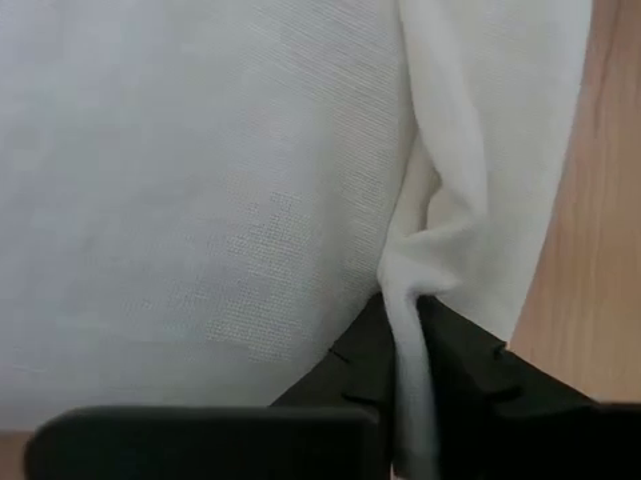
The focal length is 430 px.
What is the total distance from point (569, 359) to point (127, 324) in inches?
5.35

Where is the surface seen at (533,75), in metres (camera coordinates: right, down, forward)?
(0.065, -0.050, 0.126)

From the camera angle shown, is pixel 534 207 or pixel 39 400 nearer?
pixel 39 400

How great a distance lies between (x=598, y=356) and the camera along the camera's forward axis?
0.483 feet

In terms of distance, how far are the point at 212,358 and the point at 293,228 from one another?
0.114ft

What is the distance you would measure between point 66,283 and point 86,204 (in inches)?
0.65

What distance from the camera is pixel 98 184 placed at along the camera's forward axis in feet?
0.306

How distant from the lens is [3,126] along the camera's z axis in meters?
0.087

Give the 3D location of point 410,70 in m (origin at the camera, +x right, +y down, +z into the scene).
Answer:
(0.024, -0.045, 0.114)

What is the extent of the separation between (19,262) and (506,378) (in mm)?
93

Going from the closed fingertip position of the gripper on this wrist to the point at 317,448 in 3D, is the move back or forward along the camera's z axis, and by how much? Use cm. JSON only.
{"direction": "back", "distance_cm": 7.2}

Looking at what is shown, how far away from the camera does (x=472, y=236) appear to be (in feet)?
0.371

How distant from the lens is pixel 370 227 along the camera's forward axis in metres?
0.110

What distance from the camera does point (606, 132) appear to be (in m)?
0.142

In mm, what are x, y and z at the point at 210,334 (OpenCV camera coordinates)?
(-24, 21, 99)

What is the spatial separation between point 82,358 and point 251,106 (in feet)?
0.214

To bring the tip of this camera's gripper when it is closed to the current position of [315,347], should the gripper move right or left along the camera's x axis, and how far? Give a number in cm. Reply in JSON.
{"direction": "left", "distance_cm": 2.1}

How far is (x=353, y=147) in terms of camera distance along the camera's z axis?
10.9 cm

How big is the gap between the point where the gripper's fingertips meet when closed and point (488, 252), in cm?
3.4

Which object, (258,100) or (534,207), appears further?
(534,207)

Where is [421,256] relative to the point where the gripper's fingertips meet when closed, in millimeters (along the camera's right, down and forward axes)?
(6, -16, 3)

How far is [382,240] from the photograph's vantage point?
0.112 m

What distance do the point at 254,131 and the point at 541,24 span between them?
92 mm

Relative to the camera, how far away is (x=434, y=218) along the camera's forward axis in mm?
114

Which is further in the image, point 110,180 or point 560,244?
point 560,244
